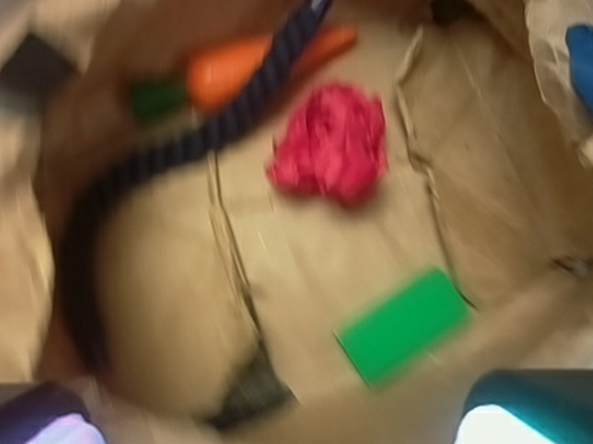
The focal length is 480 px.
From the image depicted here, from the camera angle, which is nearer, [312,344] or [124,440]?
[124,440]

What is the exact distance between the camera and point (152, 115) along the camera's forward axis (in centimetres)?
25.8

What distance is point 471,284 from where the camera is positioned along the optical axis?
0.807 feet

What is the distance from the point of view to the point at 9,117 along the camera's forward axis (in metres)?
0.156

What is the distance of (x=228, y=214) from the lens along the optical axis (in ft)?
0.838

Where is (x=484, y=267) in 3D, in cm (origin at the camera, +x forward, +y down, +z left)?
(24.8, 2.3, -9.6)

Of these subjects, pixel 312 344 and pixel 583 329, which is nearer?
pixel 583 329

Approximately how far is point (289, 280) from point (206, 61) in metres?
0.122

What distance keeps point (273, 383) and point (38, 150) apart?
0.152 metres

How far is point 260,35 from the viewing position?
0.259 m

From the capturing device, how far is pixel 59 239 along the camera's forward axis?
250 millimetres

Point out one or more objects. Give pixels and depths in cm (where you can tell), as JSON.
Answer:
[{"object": "carrot", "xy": [238, 64], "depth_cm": 24.9}, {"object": "rope", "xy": [185, 144]}, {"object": "green block", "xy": [404, 326], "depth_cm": 23.2}]

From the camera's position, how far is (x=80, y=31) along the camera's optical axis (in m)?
0.167

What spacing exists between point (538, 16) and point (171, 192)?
0.184m

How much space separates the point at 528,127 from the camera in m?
0.263

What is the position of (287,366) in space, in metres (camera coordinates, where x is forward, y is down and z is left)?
(0.240, 0.073, 0.004)

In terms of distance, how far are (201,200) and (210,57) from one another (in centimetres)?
7.5
